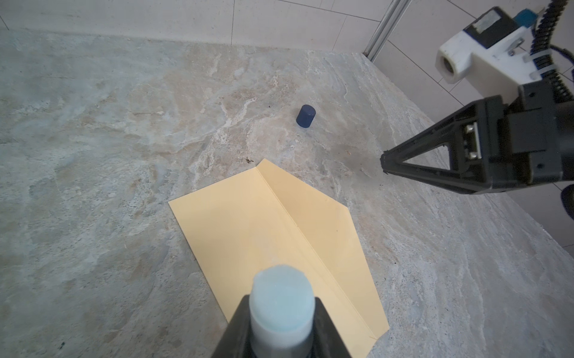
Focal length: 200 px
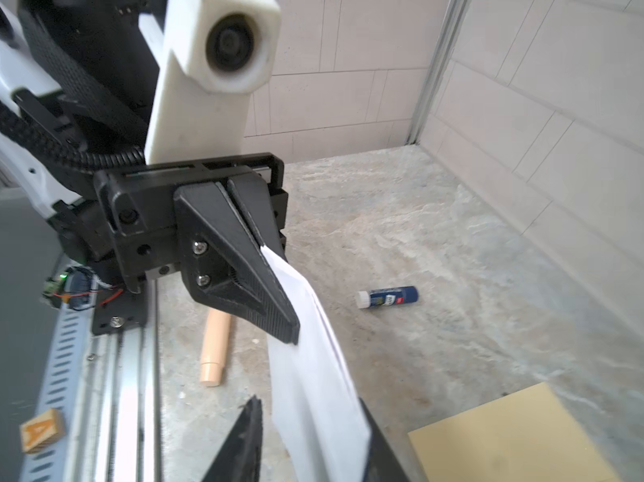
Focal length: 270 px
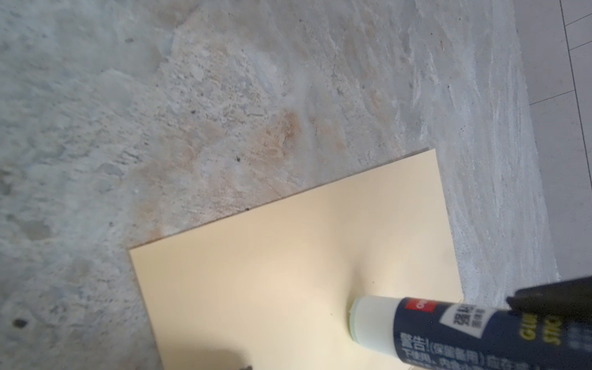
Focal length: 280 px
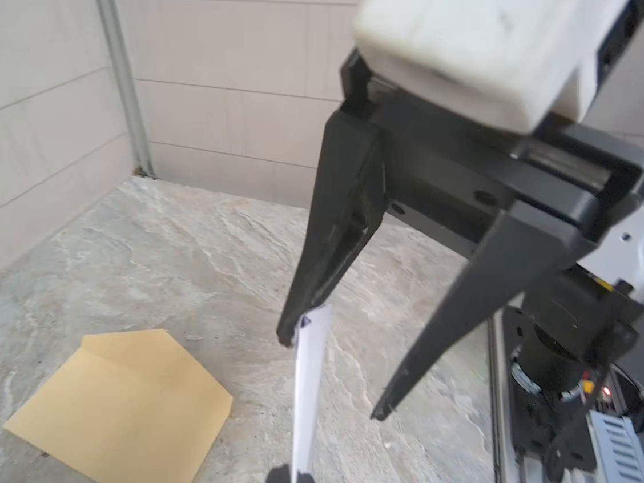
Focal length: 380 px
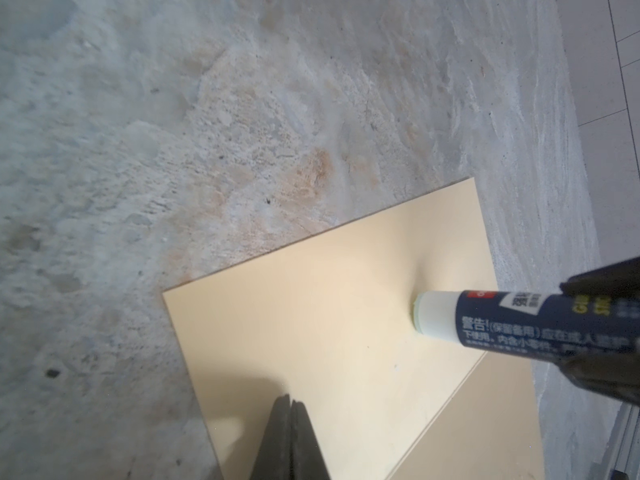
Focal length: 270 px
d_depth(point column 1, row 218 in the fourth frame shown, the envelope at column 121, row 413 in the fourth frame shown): 0.172m.
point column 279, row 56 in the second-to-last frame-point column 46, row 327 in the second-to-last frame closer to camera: Point column 46, row 327 in the second-to-last frame.
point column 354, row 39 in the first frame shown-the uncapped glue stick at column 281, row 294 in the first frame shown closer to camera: The uncapped glue stick at column 281, row 294 in the first frame shown.
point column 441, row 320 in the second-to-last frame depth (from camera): 0.124m.
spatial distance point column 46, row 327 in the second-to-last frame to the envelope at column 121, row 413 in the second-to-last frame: 0.188m.
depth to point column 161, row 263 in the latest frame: 0.076m.
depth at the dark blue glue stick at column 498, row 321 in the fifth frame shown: 0.120m.
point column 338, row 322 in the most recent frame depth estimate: 0.118m.
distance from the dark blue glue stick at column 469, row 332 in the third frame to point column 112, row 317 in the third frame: 0.113m.
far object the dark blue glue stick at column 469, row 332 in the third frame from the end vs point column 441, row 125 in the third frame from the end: Point column 441, row 125 in the third frame from the end.
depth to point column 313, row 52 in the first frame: 0.512m.
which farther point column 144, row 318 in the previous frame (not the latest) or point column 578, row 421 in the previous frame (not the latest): Point column 144, row 318 in the previous frame (not the latest).
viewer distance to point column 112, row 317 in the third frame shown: 0.066m.
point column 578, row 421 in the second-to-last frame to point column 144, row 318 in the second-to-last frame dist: 0.524m.
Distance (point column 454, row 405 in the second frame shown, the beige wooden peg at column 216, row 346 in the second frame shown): 0.322m.
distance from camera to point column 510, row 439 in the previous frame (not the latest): 0.411m.
